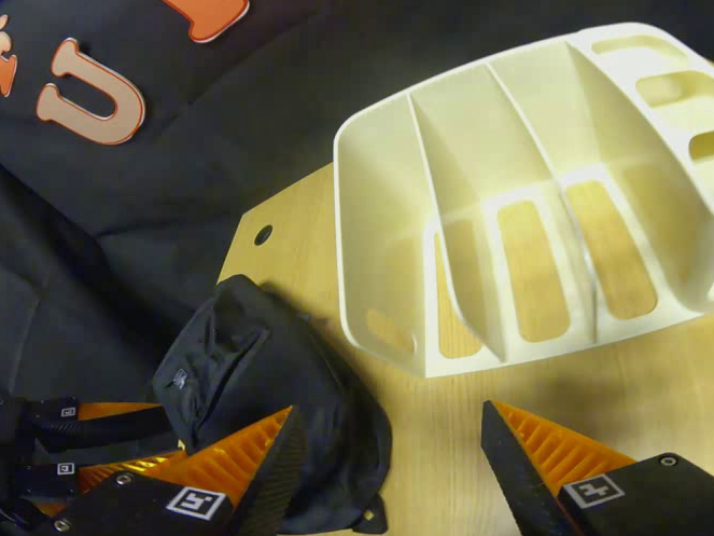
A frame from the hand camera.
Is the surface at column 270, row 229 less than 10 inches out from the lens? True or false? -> false
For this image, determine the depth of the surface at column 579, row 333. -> 9.0 inches
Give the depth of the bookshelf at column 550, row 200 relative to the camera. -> 12.7 inches
